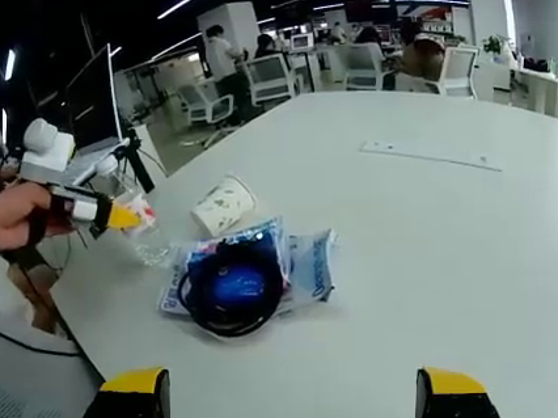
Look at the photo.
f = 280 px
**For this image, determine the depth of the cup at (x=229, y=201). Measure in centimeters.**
I'd estimate 37.8 centimeters.

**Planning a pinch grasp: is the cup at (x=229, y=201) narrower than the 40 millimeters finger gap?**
no

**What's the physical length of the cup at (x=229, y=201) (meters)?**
Roughly 0.085 meters at its longest.

